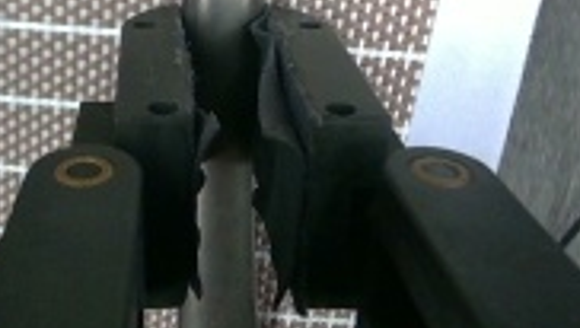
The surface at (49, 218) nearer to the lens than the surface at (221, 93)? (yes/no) Yes.
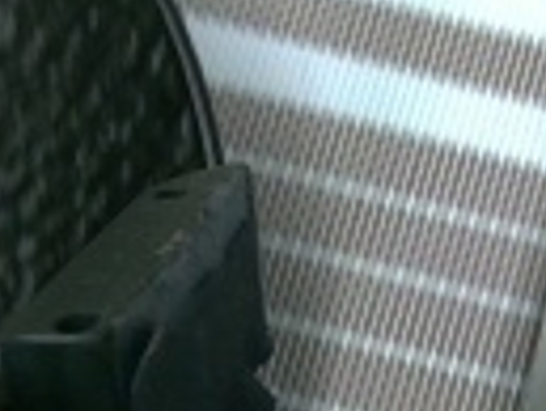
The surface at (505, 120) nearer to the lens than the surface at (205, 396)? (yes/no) No.
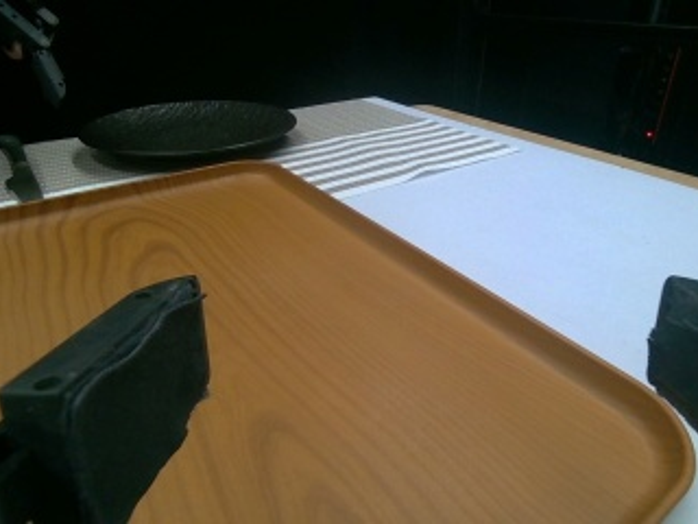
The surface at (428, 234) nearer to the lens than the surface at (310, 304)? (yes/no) No.
